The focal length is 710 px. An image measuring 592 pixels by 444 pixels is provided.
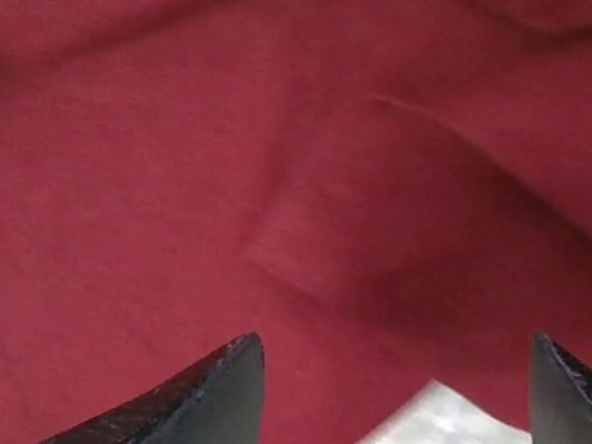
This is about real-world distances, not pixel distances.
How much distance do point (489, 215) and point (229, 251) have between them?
0.221ft

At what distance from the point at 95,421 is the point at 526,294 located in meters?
0.108

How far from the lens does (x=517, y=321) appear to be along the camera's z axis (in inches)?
6.68

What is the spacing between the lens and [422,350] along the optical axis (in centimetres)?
17.8

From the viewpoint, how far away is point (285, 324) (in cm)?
18.9

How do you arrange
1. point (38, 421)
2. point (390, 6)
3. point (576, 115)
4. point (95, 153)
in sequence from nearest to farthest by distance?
point (576, 115), point (390, 6), point (95, 153), point (38, 421)

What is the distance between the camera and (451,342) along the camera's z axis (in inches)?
6.87

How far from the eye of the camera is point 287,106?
177 mm

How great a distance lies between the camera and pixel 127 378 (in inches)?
7.92

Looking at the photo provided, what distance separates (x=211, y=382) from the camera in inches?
4.62

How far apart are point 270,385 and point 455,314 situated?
0.181ft

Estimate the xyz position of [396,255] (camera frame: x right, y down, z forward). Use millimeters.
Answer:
(25, 8, 174)

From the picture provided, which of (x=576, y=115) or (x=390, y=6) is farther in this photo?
(x=390, y=6)

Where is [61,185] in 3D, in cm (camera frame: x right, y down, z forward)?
(-5.8, -0.9, 19.1)

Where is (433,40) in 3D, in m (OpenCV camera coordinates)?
(0.032, -0.043, 0.165)

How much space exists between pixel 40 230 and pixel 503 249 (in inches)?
4.69

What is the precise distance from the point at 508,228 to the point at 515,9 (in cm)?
5.0

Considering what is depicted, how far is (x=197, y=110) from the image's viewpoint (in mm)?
181

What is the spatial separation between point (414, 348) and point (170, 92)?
88mm

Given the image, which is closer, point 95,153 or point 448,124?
point 448,124

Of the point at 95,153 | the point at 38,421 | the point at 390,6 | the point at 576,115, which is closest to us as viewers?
the point at 576,115

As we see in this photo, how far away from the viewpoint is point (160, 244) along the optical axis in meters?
0.190

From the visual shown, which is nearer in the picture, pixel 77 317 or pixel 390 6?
pixel 390 6
